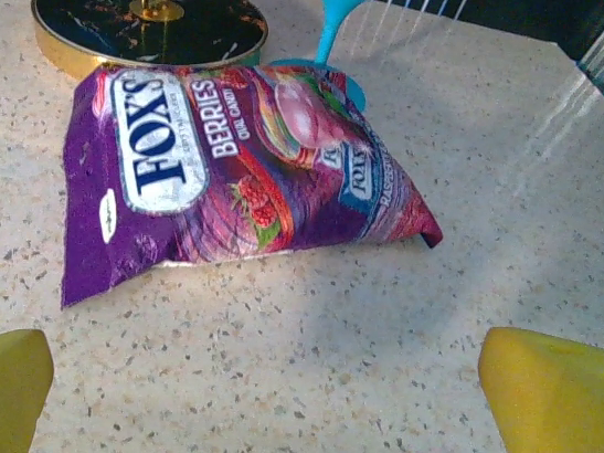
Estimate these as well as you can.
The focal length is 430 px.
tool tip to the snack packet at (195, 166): 3.9 inches
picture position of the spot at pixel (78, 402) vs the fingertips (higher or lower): lower
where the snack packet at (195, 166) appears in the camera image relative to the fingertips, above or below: above
